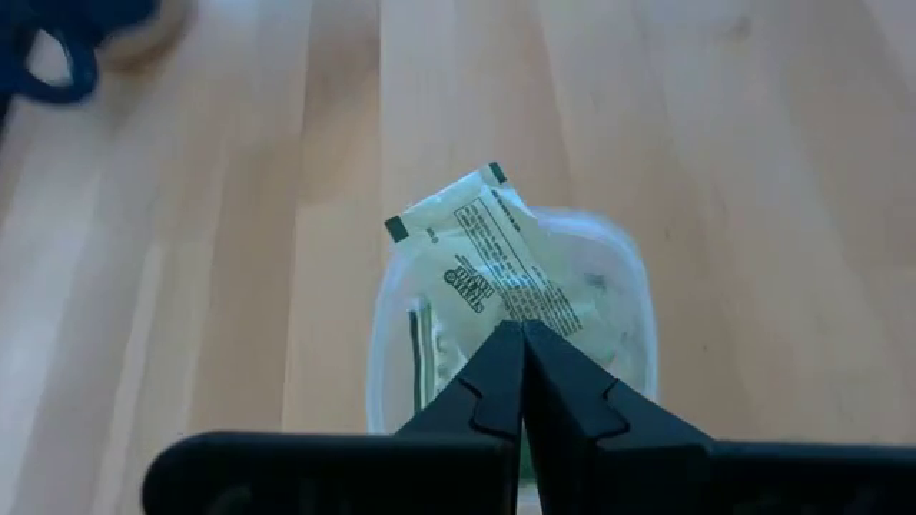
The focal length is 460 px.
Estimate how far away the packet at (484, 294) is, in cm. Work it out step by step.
Actual size ≈ 3.5 cm
Edges: (438, 318), (560, 257)
Apparent size = √((560 - 438)² + (318 - 257)²) = 136 px
Depth = focal length × actual size / apparent size = 460 × 3.5 / 136 = 11.8 cm
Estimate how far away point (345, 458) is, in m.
0.035
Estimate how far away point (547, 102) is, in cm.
23.4
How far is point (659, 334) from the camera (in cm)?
18.2
